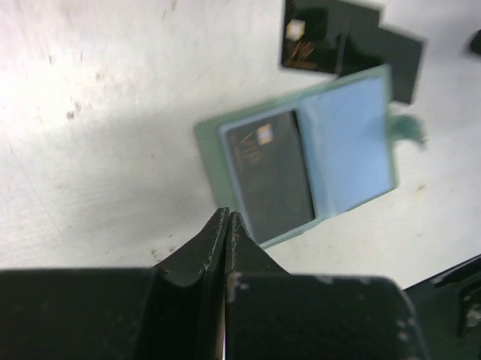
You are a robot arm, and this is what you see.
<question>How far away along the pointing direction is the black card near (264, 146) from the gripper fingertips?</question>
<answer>6.2 cm.</answer>
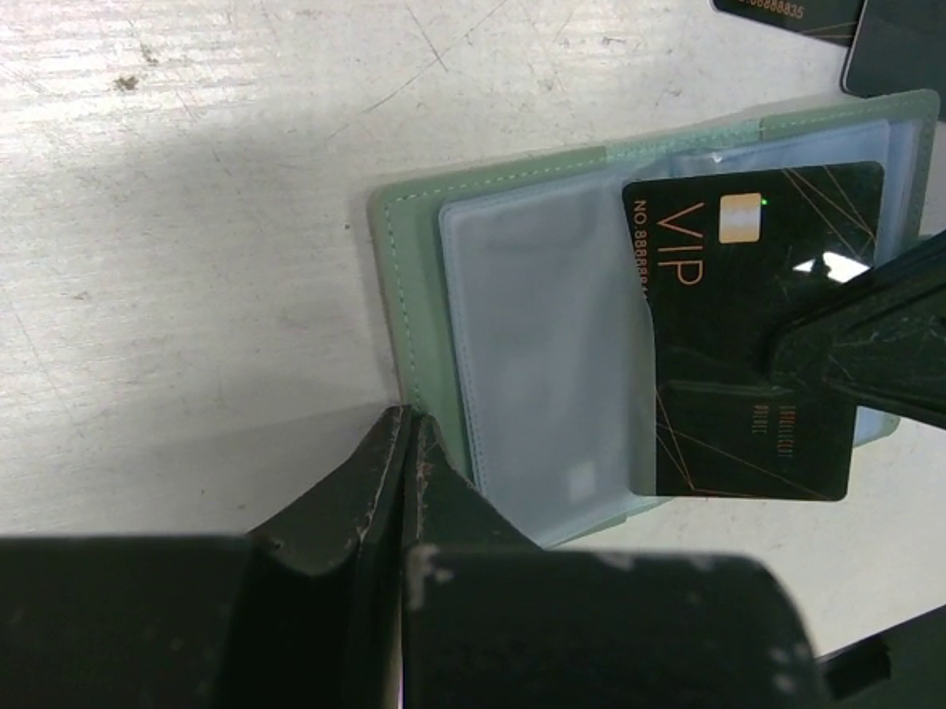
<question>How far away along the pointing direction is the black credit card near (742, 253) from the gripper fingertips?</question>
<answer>2.9 cm.</answer>
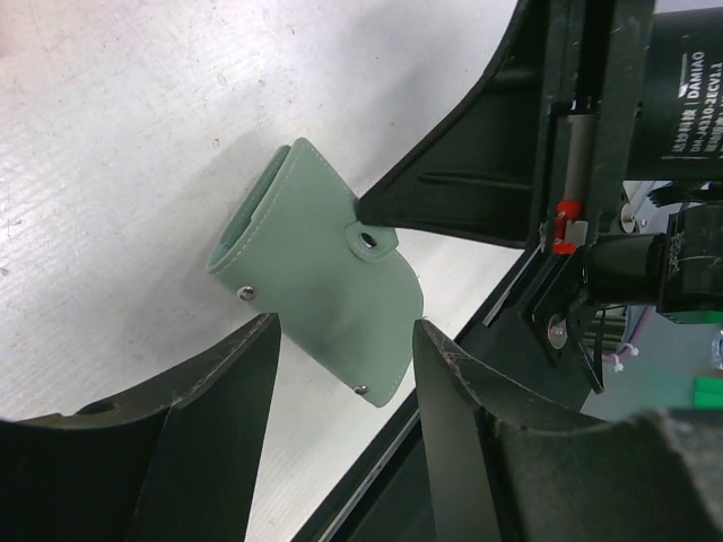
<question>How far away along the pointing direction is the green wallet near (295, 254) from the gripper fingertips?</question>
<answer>3.1 cm.</answer>
